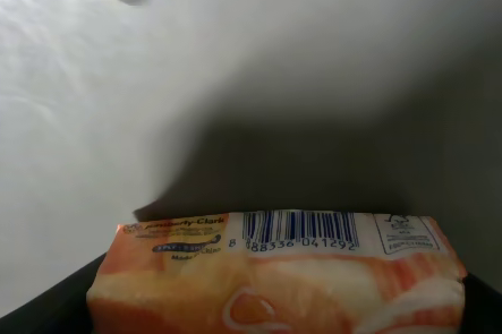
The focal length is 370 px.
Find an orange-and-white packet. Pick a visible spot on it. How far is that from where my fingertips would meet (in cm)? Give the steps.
Where the fingertips would meet: at (265, 261), depth: about 9.5 cm
Orange-and-white packet: at (289, 273), depth: about 6.8 cm
Forward = object depth - fingertip depth = 6.8 - 9.5 = -2.7 cm
Right of the fingertips: about 0.5 cm
Down from the fingertips: about -0.7 cm
Distance = sqrt(forward^2 + right^2 + down^2) = sqrt((-2.7)^2 + 0.5^2 + (-0.7)^2) = 2.8 cm
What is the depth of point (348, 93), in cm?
7.2
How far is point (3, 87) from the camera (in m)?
0.07
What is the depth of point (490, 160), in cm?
8.0
